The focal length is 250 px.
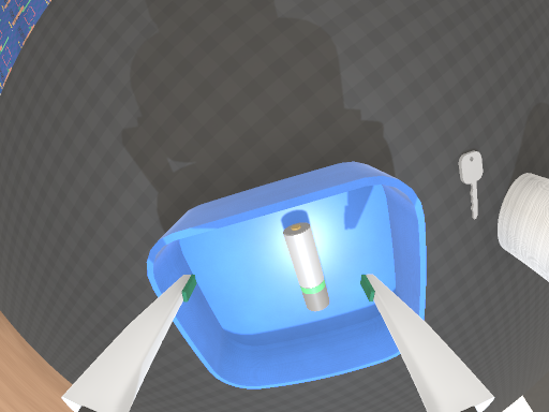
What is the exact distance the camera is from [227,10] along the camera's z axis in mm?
129

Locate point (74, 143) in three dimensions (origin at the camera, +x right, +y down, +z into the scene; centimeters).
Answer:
(-16.3, -5.1, 15.6)

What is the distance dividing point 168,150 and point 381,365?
29.3 centimetres

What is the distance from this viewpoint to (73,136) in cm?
15.4

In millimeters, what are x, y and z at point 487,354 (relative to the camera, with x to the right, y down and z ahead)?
(320, 223, 235)

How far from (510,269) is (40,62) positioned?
52.2 centimetres

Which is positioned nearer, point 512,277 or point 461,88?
point 461,88

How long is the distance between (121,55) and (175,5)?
2.06 inches

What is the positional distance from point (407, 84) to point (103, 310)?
1.114ft

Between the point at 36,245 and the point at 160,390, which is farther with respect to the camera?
the point at 160,390

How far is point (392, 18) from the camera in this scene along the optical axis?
0.127 m

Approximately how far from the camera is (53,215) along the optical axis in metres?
0.176

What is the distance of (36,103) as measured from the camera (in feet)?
0.471

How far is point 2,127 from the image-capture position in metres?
0.147

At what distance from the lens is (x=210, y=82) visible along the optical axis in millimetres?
145

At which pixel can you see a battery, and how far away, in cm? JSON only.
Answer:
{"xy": [307, 265], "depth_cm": 15.9}

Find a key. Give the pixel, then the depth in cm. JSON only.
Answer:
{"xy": [471, 175], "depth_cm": 15.5}

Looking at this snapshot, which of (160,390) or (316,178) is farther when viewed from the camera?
(160,390)

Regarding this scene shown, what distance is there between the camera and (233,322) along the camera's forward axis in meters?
0.199

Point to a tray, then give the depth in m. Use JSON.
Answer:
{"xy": [261, 287], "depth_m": 0.186}
